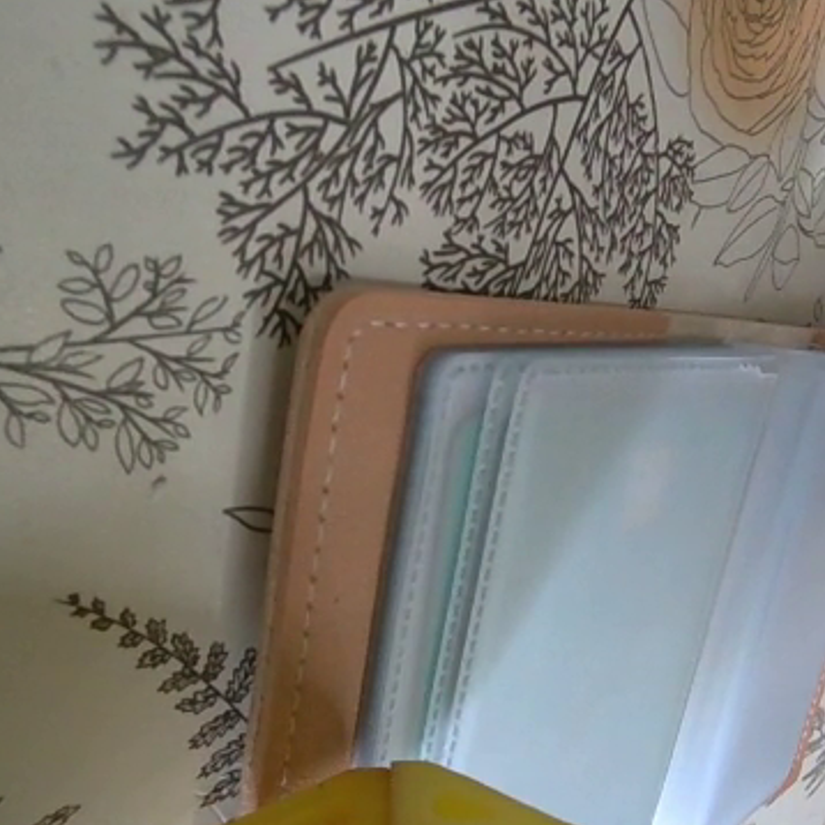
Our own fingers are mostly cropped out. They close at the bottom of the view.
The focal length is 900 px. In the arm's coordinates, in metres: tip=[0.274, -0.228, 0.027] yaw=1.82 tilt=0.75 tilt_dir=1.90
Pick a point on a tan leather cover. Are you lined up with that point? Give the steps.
Tan leather cover: pixel (365, 342)
Spot straight below the gripper: (315, 752)
Gap right in the image ≈ 0.003 m
Gap up in the image ≈ 0.048 m
Image right, in the arm's axes = (cos(yaw), sin(yaw)) = (cos(1.82), sin(1.82)) = (-0.247, 0.969)
Image up, in the arm's axes = (-sin(yaw), cos(yaw)) = (-0.969, -0.247)
Move = gap right × image right + gap up × image up = 0.003 × (-0.247, 0.969) + 0.048 × (-0.969, -0.247) = (-0.047, -0.009) m
Goal = tip + move = (0.274, -0.228) + (-0.047, -0.009) = (0.227, -0.237) m
Length of the move = √((-0.047)² + (-0.009)²) = 0.048 m
Lined up (within 0.02 m)? 0.048 ≥ 0.02, so no
